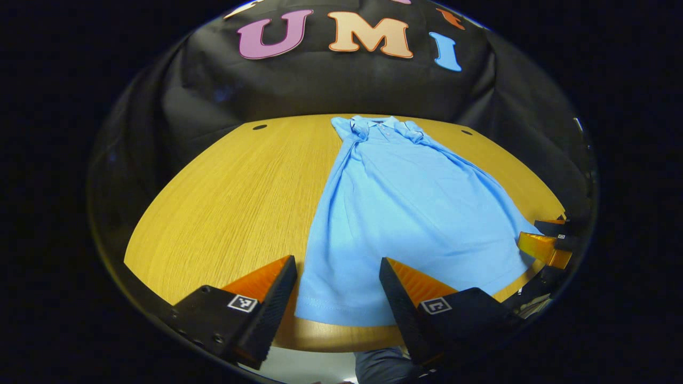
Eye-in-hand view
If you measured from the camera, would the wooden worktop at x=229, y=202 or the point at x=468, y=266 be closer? That would be the point at x=468, y=266.
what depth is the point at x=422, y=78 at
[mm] 482 mm.
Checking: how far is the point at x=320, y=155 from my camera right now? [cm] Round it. The depth is 32 cm.
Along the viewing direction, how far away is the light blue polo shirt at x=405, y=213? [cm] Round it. Maybe 20 cm.
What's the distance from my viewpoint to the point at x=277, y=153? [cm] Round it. The point at x=277, y=153 sits about 33 cm away.
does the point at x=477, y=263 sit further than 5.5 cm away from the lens Yes.
